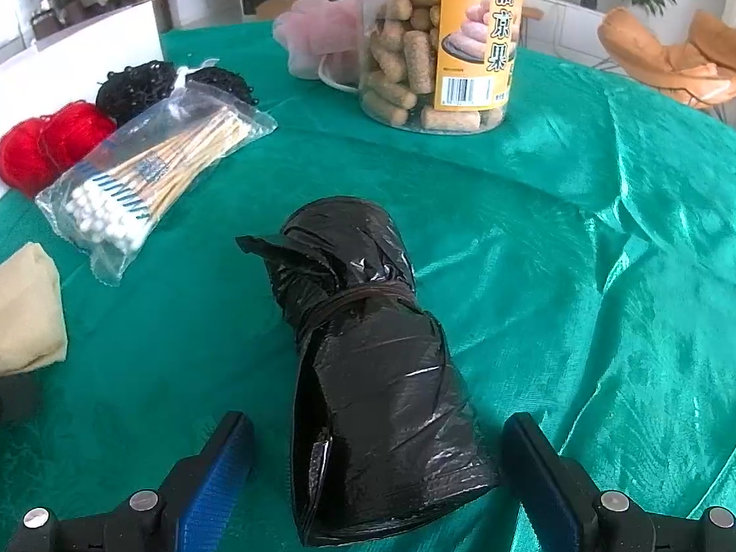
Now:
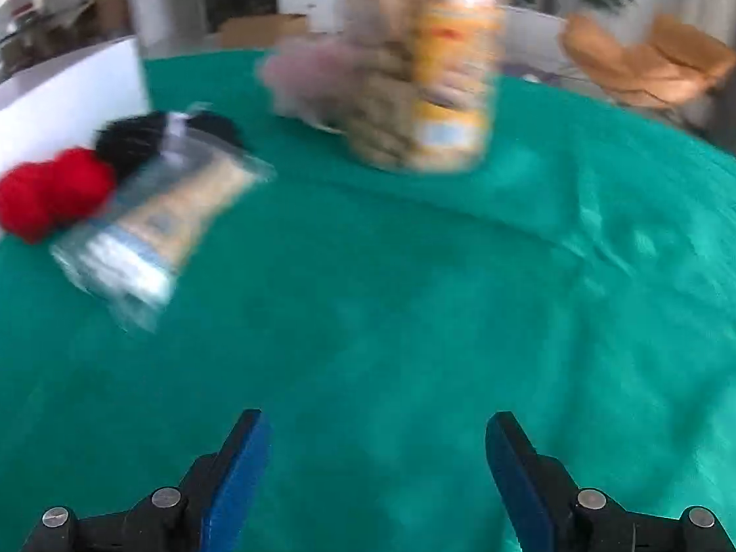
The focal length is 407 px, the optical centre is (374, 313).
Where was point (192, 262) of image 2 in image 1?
[180, 212]
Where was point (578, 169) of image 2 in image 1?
[612, 143]
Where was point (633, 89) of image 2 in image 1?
[673, 87]
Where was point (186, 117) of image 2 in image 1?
[190, 71]
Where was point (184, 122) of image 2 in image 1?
[187, 75]
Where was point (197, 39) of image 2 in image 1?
[235, 19]
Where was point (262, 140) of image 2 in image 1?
[273, 96]
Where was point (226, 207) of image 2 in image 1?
[226, 159]
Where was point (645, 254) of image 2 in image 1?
[686, 235]
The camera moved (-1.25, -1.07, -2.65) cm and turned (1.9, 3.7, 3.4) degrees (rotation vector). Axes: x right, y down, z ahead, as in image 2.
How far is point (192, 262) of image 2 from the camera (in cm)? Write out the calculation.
Match in image 1: (180, 212)
Lens distortion: too large to triangulate
Estimated depth ≈ 20.7 cm
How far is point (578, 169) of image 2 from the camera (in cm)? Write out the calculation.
Match in image 1: (612, 143)
Lens distortion: too large to triangulate
Estimated depth ≈ 27.9 cm
